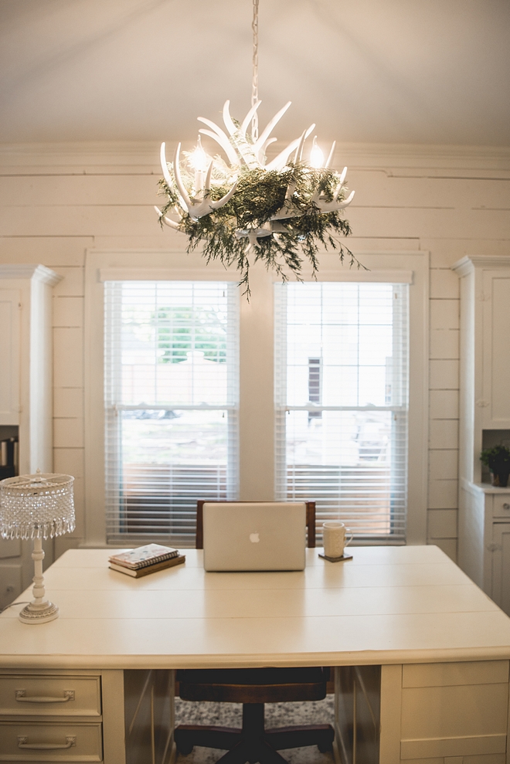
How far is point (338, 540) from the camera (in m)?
2.297
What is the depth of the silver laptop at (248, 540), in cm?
210.5
